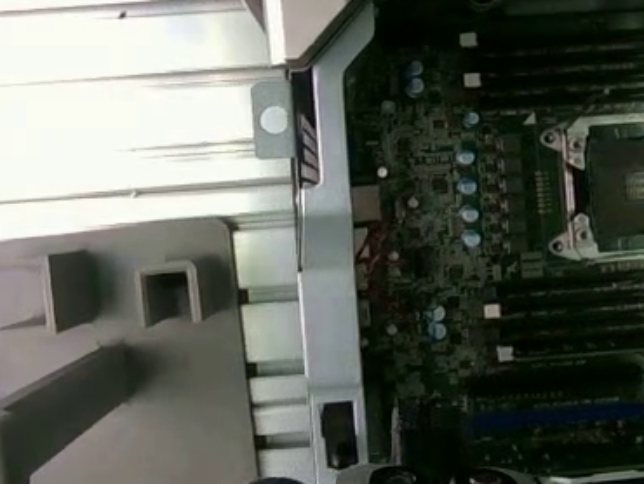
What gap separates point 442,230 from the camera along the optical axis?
351 mm

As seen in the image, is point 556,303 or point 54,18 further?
point 54,18

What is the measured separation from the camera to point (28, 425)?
0.875 feet

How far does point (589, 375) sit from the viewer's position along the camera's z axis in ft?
1.15

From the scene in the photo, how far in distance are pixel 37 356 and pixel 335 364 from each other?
0.770 feet

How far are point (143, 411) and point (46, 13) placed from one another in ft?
0.72

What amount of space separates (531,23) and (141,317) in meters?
0.24

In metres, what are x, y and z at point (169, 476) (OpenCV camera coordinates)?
(-0.079, 0.123, 0.381)

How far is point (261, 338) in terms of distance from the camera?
379 mm

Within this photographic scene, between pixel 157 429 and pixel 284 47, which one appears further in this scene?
pixel 157 429

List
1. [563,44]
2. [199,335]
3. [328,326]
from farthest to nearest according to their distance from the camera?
1. [199,335]
2. [563,44]
3. [328,326]

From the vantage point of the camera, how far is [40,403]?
11.14 inches

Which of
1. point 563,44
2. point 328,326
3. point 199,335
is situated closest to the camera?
point 328,326

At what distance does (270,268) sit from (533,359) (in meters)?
0.14

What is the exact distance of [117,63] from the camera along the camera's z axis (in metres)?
0.38

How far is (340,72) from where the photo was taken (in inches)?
8.53

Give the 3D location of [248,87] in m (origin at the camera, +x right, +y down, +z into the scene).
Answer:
(-0.039, -0.083, 0.373)

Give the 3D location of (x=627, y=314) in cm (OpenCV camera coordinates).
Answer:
(15.7, 3.7, 34.4)

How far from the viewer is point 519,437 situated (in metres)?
0.33

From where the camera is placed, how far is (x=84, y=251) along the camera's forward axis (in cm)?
37.6

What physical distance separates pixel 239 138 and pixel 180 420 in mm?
153

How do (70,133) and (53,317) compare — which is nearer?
(53,317)

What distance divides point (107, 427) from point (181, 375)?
0.05 metres
